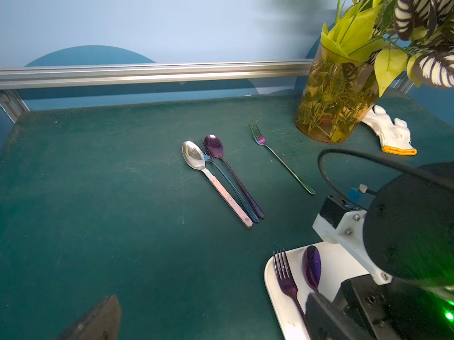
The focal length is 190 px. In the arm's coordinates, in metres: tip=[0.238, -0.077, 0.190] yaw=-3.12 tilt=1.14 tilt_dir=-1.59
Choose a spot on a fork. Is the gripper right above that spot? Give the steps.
Fork: at (255, 132)
Where the gripper would land: (203, 327)
Offset right in the image ~ 0.117 m
Offset up in the image ~ 0.359 m
Image right, in the arm's axes = (cos(yaw), sin(yaw)) = (cos(-3.12), sin(-3.12)) = (-1.000, -0.022)
Image up, in the arm's axes = (-sin(yaw), cos(yaw)) = (0.022, -1.000)
Move = offset right * image right + offset up * image up = 0.117 * (-1.000, -0.022) + 0.359 * (0.022, -1.000) = (-0.109, -0.362) m
Goal = tip + move = (0.238, -0.077) + (-0.109, -0.362) = (0.129, -0.439) m
Length of the move = sqrt((-0.109)**2 + (-0.362)**2) = 0.378 m
Lined up (within 0.02 m)? 0.378 >= 0.02, so no
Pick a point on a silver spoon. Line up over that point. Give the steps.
Silver spoon: at (194, 156)
Where the gripper would land: (203, 327)
Offset right in the image ~ -0.024 m
Offset up in the image ~ 0.257 m
Image right, in the arm's axes = (cos(yaw), sin(yaw)) = (cos(-3.12), sin(-3.12)) = (-1.000, -0.022)
Image up, in the arm's axes = (-sin(yaw), cos(yaw)) = (0.022, -1.000)
Move = offset right * image right + offset up * image up = -0.024 * (-1.000, -0.022) + 0.257 * (0.022, -1.000) = (0.030, -0.256) m
Goal = tip + move = (0.238, -0.077) + (0.030, -0.256) = (0.268, -0.333) m
Length of the move = sqrt(0.030**2 + (-0.256)**2) = 0.258 m
Lined up before the move (within 0.02 m)? 0.258 >= 0.02, so no
